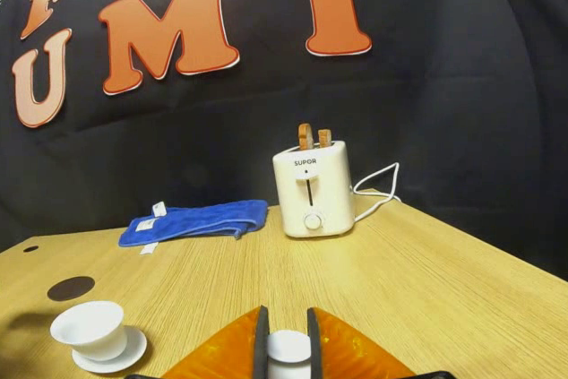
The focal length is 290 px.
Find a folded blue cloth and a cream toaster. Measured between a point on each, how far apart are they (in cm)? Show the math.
Folded blue cloth: at (196, 220), depth: about 67.8 cm
Cream toaster: at (314, 190), depth: about 50.1 cm
Gap across the image: about 28.0 cm
Depth gap = 67.8 - 50.1 = 17.7 cm
Straight-line distance = sqrt(gap across the image^2 + depth gap^2) = sqrt(28.0^2 + 17.7^2) = 33.1 cm
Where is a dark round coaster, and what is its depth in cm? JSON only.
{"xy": [71, 288], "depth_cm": 38.9}
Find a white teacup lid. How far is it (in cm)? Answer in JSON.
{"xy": [288, 368], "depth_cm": 9.2}
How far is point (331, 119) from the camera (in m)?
0.738
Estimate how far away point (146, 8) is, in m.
0.588
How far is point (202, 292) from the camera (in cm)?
37.4
